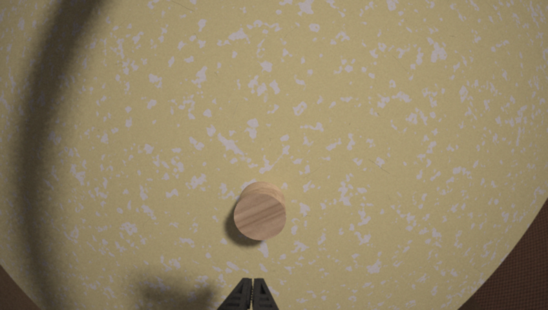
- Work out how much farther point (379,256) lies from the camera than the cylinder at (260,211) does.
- 41 millimetres
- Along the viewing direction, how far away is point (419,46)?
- 195 millimetres
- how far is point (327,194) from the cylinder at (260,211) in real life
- 64 millimetres
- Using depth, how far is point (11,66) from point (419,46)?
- 464 millimetres
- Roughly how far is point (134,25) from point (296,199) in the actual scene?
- 217 millimetres
